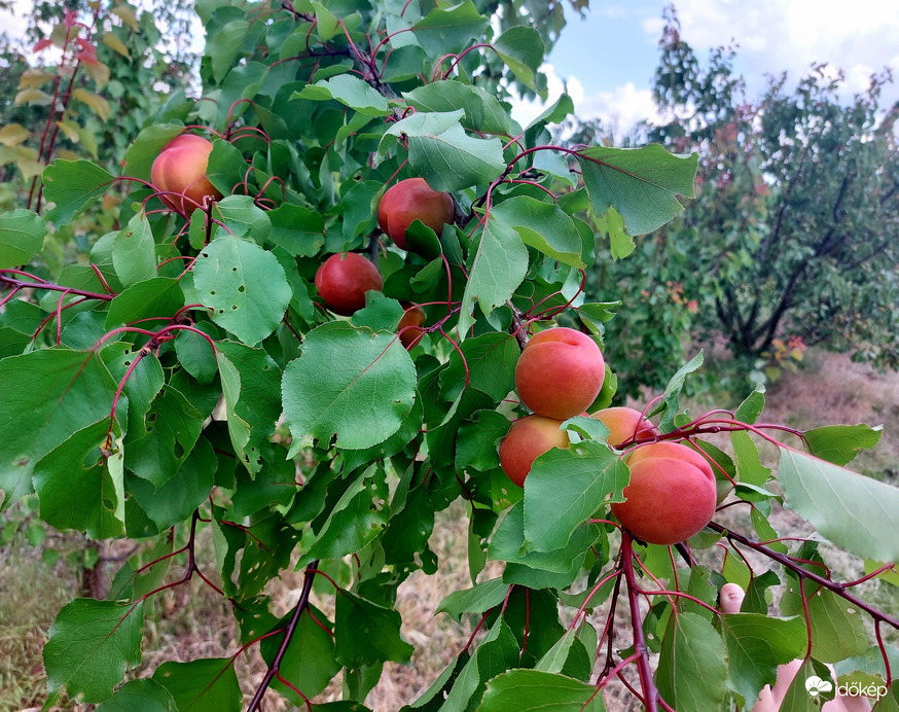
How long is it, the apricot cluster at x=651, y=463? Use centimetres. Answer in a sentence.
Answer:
The span of the apricot cluster at x=651, y=463 along its longest direction is 12.6 centimetres.
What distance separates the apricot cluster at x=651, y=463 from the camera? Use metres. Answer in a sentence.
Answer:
The apricot cluster at x=651, y=463 lies at roughly 0.332 metres from the camera.
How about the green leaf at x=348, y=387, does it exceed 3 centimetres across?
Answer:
Yes.
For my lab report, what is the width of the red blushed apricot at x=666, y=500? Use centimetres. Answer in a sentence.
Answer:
Side to side, the width of the red blushed apricot at x=666, y=500 is about 4.9 centimetres.
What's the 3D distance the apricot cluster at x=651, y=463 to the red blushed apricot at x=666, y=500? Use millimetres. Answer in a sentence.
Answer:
Measured point to point, the apricot cluster at x=651, y=463 and the red blushed apricot at x=666, y=500 are 19 millimetres apart.
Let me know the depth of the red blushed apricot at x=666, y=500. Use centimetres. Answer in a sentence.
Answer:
Along the camera's viewing axis, the red blushed apricot at x=666, y=500 is 32.0 centimetres out.
